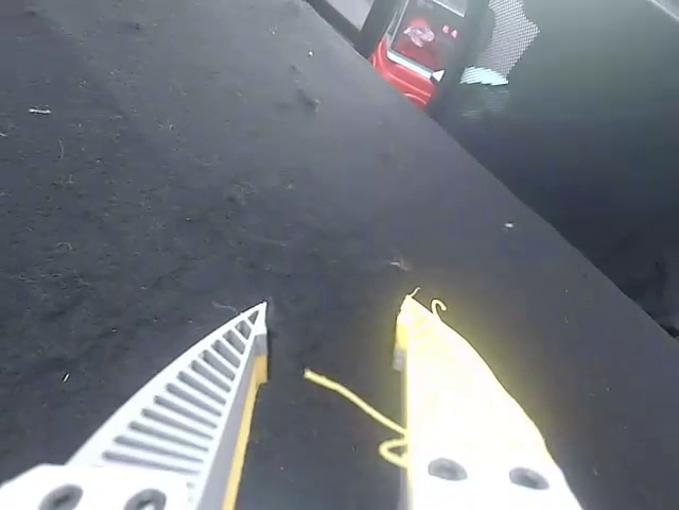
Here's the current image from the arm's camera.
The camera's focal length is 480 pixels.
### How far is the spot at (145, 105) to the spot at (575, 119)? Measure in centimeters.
57.7 cm.

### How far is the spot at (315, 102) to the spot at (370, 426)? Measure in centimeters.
29.9 cm.

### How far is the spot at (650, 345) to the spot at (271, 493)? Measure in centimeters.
32.8 cm.

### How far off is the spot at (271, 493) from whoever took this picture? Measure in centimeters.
19.5 cm.

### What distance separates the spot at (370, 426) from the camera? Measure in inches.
9.2 in.

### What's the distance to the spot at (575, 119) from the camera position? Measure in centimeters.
66.6 cm.

